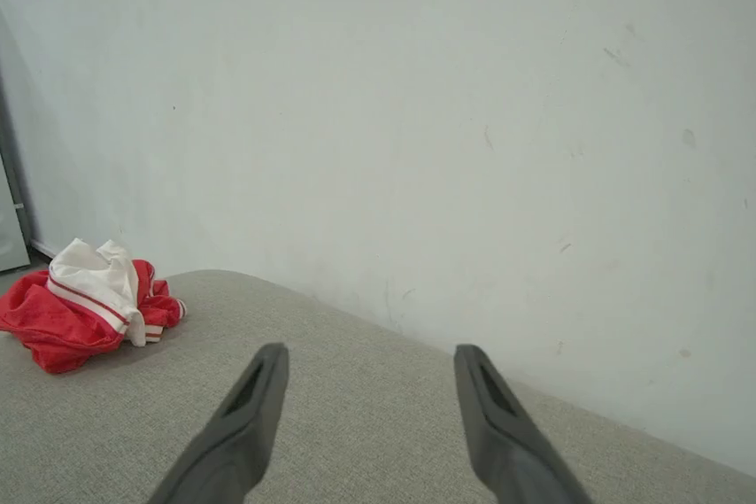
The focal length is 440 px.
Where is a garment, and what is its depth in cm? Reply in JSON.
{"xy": [89, 303], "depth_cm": 41.5}
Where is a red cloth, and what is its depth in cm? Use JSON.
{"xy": [62, 331], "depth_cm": 38.9}
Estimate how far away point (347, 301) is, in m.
0.75
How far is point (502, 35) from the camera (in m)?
0.47
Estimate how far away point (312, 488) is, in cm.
29.5
